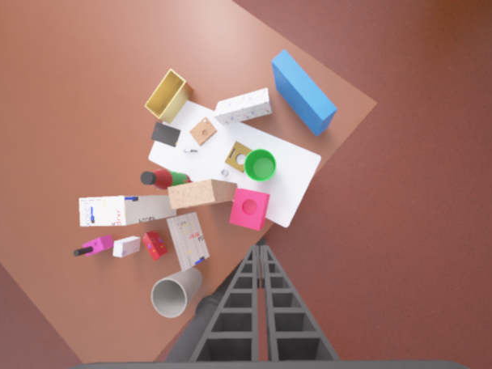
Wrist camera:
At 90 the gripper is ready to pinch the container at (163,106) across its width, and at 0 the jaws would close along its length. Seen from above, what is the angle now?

50 deg.

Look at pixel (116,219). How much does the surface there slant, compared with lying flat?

0 deg.

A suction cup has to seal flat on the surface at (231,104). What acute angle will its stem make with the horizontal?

45 deg.

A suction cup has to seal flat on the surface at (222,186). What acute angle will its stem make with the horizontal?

0 deg.

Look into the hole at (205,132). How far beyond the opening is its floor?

6 mm.

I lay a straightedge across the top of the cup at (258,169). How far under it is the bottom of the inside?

55 mm.

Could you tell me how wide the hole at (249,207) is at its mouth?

37 mm.

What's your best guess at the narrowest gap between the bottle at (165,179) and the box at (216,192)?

51 mm.

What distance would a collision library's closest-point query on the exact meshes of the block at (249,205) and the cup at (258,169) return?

25 mm.

